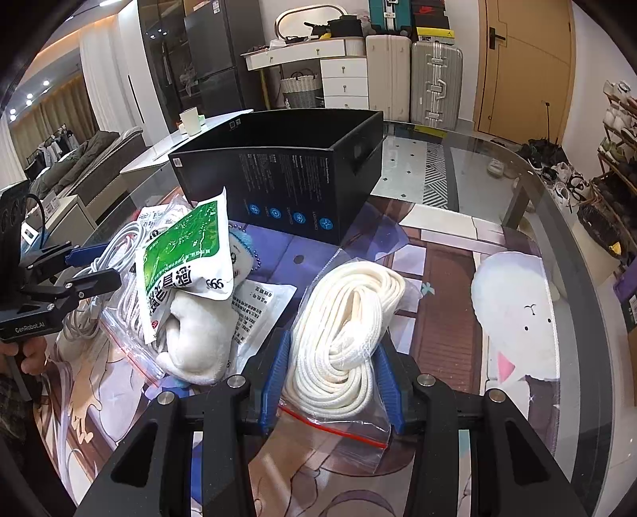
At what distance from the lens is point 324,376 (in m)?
0.098

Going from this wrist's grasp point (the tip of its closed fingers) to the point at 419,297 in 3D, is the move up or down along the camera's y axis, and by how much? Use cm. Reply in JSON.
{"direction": "up", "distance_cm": 2.3}

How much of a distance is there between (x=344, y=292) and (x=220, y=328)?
0.066 metres

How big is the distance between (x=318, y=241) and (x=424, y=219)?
9.1cm

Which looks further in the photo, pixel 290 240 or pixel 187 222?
pixel 290 240

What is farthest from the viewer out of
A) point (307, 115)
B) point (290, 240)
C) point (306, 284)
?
point (307, 115)

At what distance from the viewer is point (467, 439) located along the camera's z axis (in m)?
0.088

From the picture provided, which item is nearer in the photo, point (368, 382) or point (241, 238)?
point (368, 382)

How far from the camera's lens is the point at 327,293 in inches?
4.70

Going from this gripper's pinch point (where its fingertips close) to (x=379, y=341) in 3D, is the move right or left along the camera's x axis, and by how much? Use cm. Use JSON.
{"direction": "right", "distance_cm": 2.0}

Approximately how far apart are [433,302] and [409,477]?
0.337ft

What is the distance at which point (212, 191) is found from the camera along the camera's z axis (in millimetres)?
190

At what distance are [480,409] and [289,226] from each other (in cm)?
16.9

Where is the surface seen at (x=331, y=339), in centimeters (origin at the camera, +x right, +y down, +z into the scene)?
(0.1, 2.8, 10.5)

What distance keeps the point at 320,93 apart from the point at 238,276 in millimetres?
2021

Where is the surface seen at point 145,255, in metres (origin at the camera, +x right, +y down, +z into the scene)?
(-0.120, -0.013, 0.125)

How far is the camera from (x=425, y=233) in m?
0.181

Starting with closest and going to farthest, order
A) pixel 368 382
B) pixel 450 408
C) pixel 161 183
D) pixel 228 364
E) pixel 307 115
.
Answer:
pixel 450 408 < pixel 368 382 < pixel 228 364 < pixel 307 115 < pixel 161 183

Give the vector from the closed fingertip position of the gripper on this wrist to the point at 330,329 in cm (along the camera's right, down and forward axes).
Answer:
(-0.1, -1.2, -2.1)

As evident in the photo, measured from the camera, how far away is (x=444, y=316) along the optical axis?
0.134 meters

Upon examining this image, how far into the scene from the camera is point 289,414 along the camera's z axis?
0.107 meters

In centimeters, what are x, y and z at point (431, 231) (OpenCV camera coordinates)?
(8.1, -3.5, 18.2)

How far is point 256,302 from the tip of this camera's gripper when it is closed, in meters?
0.048

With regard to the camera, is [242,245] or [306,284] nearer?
[242,245]

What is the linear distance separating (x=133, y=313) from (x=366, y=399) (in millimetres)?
149

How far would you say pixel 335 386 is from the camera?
0.096 meters

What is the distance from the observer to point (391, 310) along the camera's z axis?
0.117m
